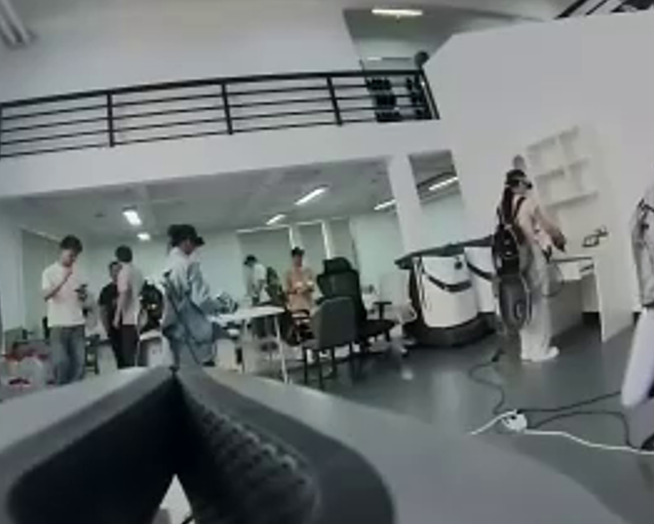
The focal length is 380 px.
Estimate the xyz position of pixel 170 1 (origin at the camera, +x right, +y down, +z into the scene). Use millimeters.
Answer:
(-1858, -3457, 3891)

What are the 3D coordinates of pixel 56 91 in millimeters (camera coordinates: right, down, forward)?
(-3158, -2021, 3354)

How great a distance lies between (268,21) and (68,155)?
127.16 inches

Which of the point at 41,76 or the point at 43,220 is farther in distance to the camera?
the point at 43,220

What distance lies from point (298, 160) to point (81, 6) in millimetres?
3618

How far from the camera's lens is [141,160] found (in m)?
3.629

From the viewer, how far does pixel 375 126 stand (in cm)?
466.1

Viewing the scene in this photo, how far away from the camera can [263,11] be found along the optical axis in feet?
14.441

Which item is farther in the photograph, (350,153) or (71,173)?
(350,153)

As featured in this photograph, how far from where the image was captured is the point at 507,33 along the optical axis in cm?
359.6

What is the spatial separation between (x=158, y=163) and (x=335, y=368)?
281.5 cm

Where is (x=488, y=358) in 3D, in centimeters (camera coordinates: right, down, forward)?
(145.4, 86.7, 354.5)

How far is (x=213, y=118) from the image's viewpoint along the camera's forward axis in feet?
13.460

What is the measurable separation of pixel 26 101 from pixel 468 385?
210.78 inches

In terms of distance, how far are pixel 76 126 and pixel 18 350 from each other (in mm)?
2730

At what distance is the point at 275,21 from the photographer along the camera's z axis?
14.643 feet

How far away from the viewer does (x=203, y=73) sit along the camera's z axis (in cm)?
407.7

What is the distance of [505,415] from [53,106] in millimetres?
5189

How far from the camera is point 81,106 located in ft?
11.440

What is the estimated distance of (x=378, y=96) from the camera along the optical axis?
511.2cm

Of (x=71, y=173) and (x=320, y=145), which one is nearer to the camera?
(x=71, y=173)
